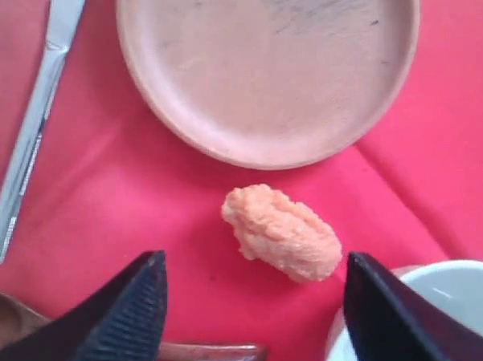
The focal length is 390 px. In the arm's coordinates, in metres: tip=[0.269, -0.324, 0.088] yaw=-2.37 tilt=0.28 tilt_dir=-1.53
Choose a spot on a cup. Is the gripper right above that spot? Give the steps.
Cup: at (474, 290)
Spot straight below the gripper: (229, 215)
Offset right in the picture ≈ 0.122 m
Offset up in the picture ≈ -0.039 m
Picture right, in the arm's axes = (cos(yaw), sin(yaw)) = (cos(-2.37), sin(-2.37)) = (-0.717, -0.697)
Picture up, in the arm's axes = (-sin(yaw), cos(yaw)) = (0.697, -0.717)
Move = offset right · picture right + offset up · picture up = 0.122 · (-0.717, -0.697) + (-0.039) · (0.697, -0.717) = (-0.115, -0.057) m
New position = tip + move = (0.269, -0.324) + (-0.115, -0.057) = (0.154, -0.381) m
Distance to move = √((-0.115)² + (-0.057)²) = 0.128 m
Lined up (within 0.02 m)? 0.128 ≥ 0.02, so no
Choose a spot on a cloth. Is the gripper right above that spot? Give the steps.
Cloth: at (416, 194)
Spot straight below the gripper: (229, 215)
Offset right in the picture ≈ 0.111 m
Offset up in the picture ≈ 0.004 m
Picture right, in the arm's axes = (cos(yaw), sin(yaw)) = (cos(-2.37), sin(-2.37)) = (-0.717, -0.697)
Picture up, in the arm's axes = (-sin(yaw), cos(yaw)) = (0.697, -0.717)
Move = offset right · picture right + offset up · picture up = 0.111 · (-0.717, -0.697) + 0.004 · (0.697, -0.717) = (-0.077, -0.080) m
New position = tip + move = (0.269, -0.324) + (-0.077, -0.080) = (0.192, -0.404) m
Distance to move = √((-0.077)² + (-0.080)²) = 0.111 m
Lined up (within 0.02 m)? 0.111 ≥ 0.02, so no
